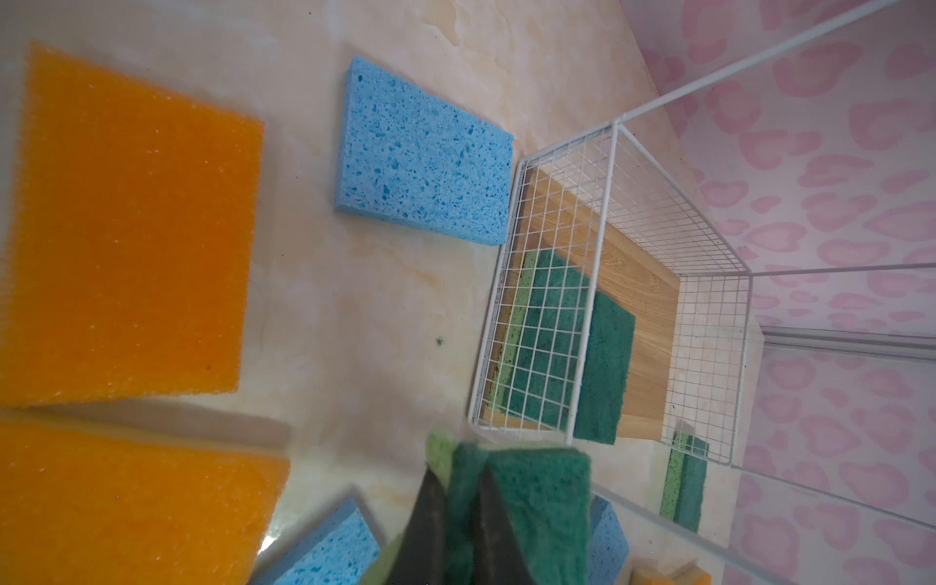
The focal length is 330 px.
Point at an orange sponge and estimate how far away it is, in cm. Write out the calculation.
Position in the image: (128, 259)
Edges: (112, 398), (144, 82)
Size in pixels = sqrt((144 - 112)^2 + (398 - 82)^2) = 318 px
Actual size ≈ 11.3 cm
Depth = focal length * actual size / size in pixels = 330 * 11.3 / 318 = 11.7 cm
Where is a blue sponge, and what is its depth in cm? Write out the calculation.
Position in the image: (424, 159)
Edges: (410, 226), (440, 99)
Size in pixels = sqrt((440 - 410)^2 + (226 - 99)^2) = 130 px
Actual size ≈ 7.8 cm
Depth = focal length * actual size / size in pixels = 330 * 7.8 / 130 = 19.8 cm
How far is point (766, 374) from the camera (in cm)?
71.1
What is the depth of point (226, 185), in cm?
14.0
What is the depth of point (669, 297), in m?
0.399
